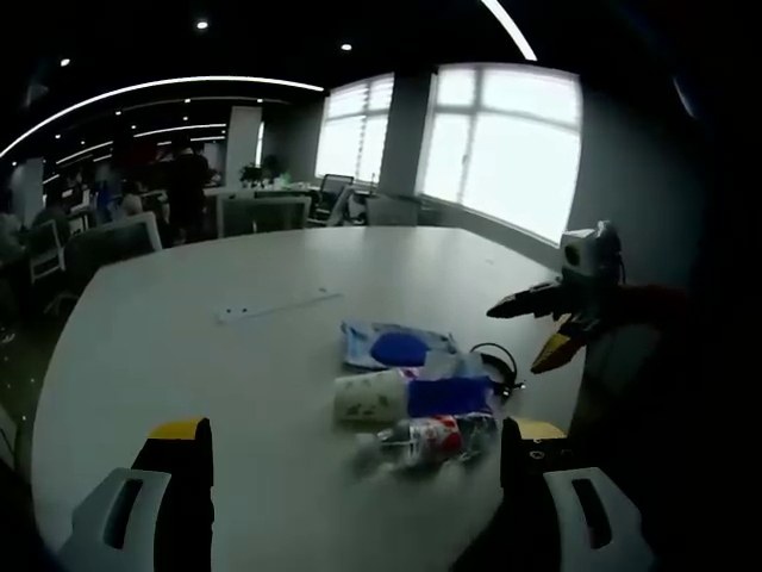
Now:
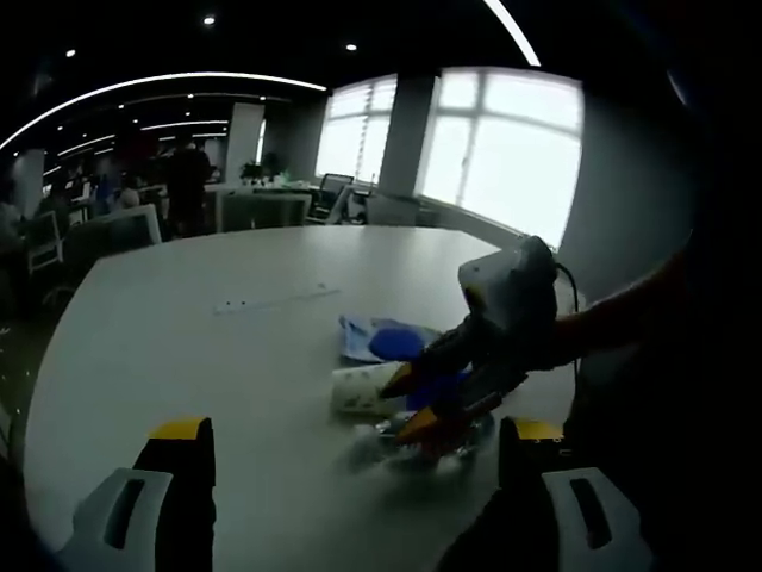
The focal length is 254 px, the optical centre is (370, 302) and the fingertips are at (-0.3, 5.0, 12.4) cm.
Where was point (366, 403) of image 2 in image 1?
[367, 411]
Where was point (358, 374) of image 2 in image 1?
[360, 382]
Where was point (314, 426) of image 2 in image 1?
[317, 433]
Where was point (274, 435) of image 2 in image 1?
[277, 443]
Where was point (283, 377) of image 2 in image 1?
[286, 385]
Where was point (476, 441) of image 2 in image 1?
[478, 444]
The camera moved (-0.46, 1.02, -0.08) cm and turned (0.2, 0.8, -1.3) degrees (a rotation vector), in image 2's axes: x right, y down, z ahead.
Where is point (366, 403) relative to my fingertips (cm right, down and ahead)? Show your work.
Match in image 1: (367, 411)
Lens distortion: small
Without the rotation = (367, 411) rotated by (-0.2, -0.8, 1.3) degrees = (361, 412)
Parallax in y = 412 - 403 = 9 px, too small to triangulate
Estimated depth: about 30.9 cm
Right of the camera: about -0.6 cm
Down from the camera: about 13.0 cm
From the fingertips = (right, down, depth) - fingertips = (-0.6, 13.0, 30.9) - (-0.3, 5.0, 12.4) = (-0.3, 8.0, 18.5) cm
Between the fingers? no
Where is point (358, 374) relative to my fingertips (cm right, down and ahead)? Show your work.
Match in image 1: (360, 382)
Lens distortion: small
Without the rotation = (360, 382) rotated by (-0.2, -0.8, 1.3) degrees = (355, 383)
Parallax in y = 383 - 374 = 9 px, too small to triangulate
Estimated depth: about 32.2 cm
Right of the camera: about -1.5 cm
Down from the camera: about 9.4 cm
From the fingertips = (right, down, depth) - fingertips = (-1.5, 9.4, 32.2) - (-0.3, 5.0, 12.4) = (-1.2, 4.4, 19.8) cm
Between the fingers? no
